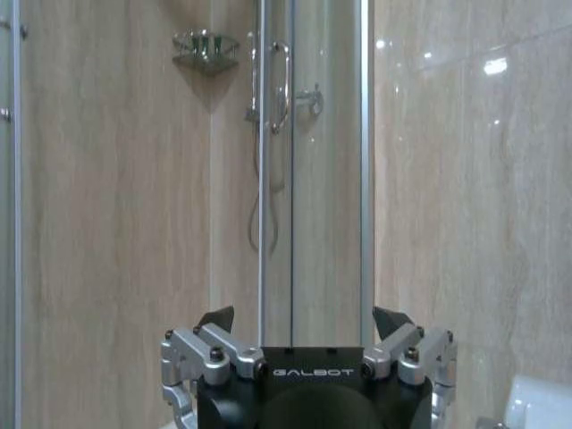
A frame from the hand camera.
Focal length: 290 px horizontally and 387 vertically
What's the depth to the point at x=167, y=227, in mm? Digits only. 1332
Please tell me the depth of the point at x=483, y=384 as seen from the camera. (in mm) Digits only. 755
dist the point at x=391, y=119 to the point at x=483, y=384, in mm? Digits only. 614
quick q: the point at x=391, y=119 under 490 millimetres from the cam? no
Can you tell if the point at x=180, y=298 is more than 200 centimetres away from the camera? no
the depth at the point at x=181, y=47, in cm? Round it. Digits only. 137
